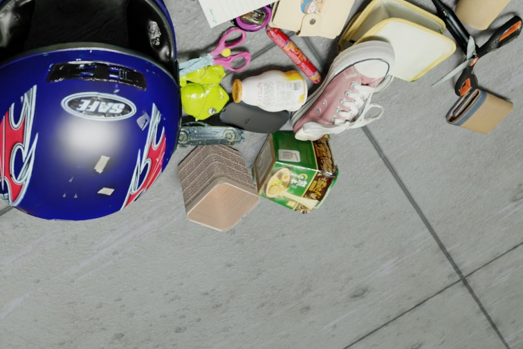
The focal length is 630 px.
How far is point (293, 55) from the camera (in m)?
0.952
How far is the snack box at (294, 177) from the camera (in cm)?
106.3
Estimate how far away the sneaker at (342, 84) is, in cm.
97.8
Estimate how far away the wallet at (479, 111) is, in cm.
121.0
